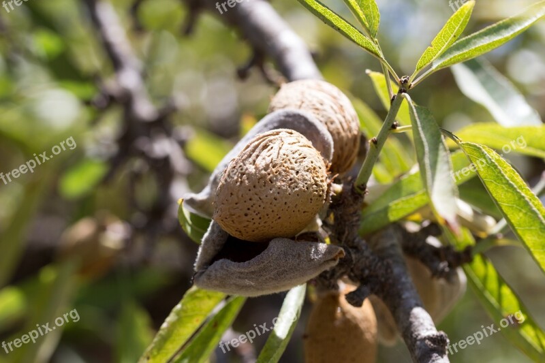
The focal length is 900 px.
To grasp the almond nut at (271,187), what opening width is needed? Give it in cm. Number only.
2.1
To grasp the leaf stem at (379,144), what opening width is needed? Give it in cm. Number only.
0.3
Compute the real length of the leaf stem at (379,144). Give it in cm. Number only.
2.5
